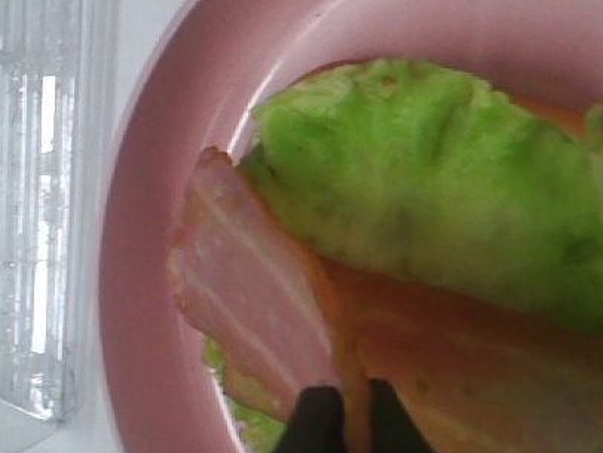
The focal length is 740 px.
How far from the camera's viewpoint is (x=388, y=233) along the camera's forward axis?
6.45 inches

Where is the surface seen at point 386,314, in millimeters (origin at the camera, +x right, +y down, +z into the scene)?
(19, 19, 163)

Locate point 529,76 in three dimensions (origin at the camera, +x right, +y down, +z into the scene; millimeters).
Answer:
(50, -33, 163)

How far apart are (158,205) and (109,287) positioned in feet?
0.091

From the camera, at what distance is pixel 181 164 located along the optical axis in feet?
0.704

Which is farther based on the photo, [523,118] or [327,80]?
[327,80]

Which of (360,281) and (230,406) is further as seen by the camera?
(230,406)

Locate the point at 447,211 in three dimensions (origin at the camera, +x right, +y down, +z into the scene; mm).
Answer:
(31, -3, 154)

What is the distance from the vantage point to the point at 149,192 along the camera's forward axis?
21.5 centimetres

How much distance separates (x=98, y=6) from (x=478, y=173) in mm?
160

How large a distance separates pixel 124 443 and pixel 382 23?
137 millimetres

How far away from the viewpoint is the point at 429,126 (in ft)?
0.505

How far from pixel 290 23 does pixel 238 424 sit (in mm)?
115

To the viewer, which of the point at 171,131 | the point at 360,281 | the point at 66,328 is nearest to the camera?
the point at 360,281

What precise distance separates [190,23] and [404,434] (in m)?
0.129

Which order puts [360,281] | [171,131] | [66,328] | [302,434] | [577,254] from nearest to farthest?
1. [302,434]
2. [577,254]
3. [360,281]
4. [171,131]
5. [66,328]

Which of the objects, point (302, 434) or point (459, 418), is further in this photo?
point (459, 418)

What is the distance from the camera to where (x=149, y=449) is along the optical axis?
219 mm

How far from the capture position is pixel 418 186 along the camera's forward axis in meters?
0.158

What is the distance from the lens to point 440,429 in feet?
0.507

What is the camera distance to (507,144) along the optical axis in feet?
0.468

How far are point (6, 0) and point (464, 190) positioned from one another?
8.11 inches

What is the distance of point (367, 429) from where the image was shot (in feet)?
0.327
